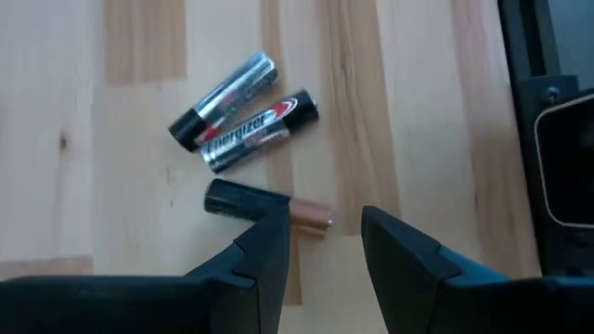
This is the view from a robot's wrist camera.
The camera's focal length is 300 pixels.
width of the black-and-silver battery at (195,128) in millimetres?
12 millimeters
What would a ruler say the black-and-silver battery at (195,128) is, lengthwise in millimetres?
49 millimeters
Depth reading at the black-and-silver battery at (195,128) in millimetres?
118 millimeters
